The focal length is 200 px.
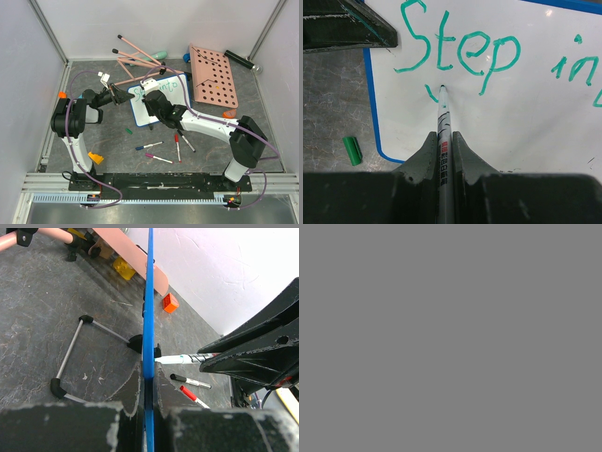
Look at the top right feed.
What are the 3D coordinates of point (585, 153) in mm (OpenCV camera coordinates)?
(142, 45, 217)

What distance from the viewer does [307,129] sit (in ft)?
0.93

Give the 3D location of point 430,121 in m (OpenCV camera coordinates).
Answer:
(-0.023, 0.011, 0.211)

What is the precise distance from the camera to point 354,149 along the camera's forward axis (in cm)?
27.6

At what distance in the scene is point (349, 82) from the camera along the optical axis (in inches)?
11.65

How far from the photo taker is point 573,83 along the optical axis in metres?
0.17

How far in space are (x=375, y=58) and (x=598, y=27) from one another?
0.17 metres

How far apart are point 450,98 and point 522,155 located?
10.9cm

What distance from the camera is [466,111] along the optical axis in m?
0.20

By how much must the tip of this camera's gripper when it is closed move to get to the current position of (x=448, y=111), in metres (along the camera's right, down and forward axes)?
(0.001, -0.018, 0.009)

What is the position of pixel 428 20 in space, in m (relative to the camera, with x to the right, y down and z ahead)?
(-0.018, -0.067, 0.147)

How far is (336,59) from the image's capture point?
30.0cm

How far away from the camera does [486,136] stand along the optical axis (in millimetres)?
215

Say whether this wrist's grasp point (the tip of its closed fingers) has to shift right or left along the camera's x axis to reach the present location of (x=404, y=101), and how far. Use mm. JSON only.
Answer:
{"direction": "left", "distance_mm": 43}

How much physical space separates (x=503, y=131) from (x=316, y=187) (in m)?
0.19

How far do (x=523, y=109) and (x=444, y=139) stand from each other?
3.93 inches

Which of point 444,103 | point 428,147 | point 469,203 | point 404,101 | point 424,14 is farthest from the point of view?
point 404,101

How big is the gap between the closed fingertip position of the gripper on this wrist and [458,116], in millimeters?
55

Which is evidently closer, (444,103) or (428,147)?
(428,147)

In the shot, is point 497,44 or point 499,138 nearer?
point 497,44

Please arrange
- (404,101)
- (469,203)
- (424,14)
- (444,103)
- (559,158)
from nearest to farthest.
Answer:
(469,203)
(424,14)
(444,103)
(404,101)
(559,158)

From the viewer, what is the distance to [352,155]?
10.70 inches

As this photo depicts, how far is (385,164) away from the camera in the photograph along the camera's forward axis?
28.1 cm

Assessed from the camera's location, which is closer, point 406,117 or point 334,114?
point 406,117

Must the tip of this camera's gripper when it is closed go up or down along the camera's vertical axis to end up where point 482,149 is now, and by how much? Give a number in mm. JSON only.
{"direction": "down", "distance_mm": 25}

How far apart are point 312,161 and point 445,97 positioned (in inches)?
9.16
